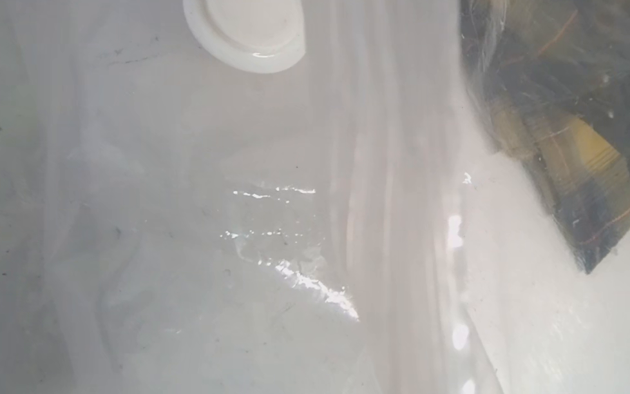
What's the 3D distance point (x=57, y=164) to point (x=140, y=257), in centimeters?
About 5.0 cm, straight-line.
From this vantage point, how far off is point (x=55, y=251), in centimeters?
It's about 21.3 cm away.
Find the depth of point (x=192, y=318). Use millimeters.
220 mm, roughly.
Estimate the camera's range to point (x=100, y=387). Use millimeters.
Estimated at 208 mm.
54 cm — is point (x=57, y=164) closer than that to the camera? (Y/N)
Y
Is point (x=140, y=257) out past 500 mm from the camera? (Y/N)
N
